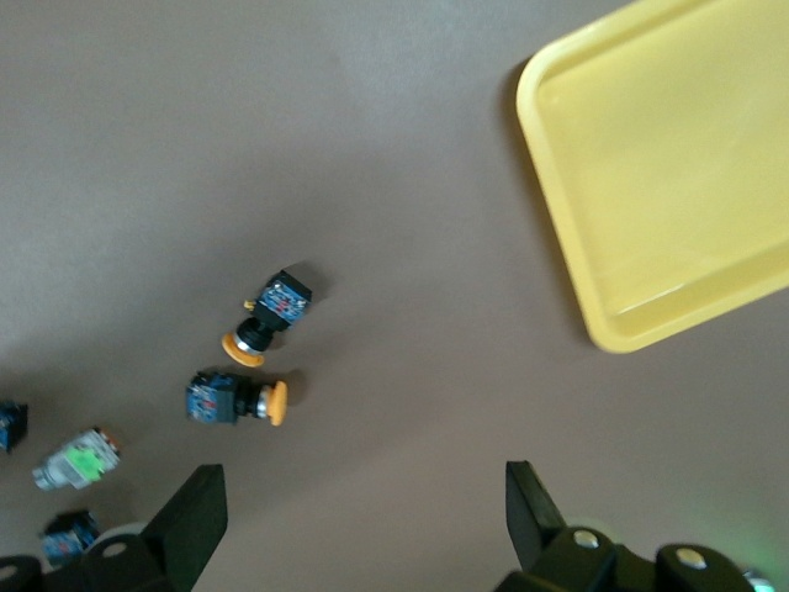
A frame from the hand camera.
In the wrist cam, what up/down offset separates the end effector's pointing axis from the yellow tray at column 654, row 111 (centimeters)? Round it.
Answer:
18 centimeters up
how far is the yellow tray in front of gripper along the direction its pointing
(in centimeters) Round it.
Answer:
Approx. 23 centimeters
In this wrist-cam shot, is the yellow tray on the left or the right side of the fingers?
Answer:
Right
